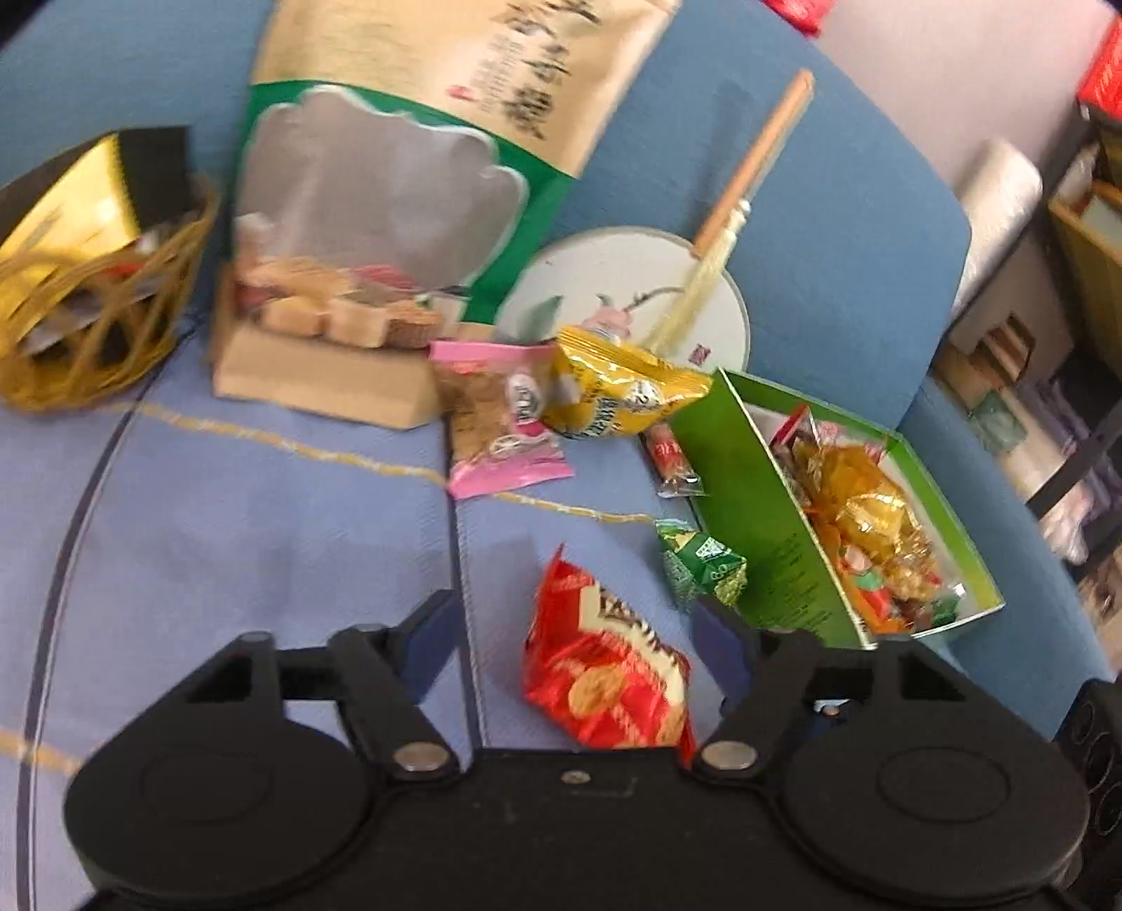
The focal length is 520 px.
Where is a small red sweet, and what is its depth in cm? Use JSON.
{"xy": [670, 456], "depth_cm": 31.8}
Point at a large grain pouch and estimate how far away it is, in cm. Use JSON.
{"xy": [414, 176], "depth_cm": 18.0}
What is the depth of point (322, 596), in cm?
16.8
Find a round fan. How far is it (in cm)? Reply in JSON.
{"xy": [632, 295], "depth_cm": 29.8}
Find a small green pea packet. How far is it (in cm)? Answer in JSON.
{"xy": [702, 565], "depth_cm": 25.2}
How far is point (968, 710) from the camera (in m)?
0.056
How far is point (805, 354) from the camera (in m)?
0.375
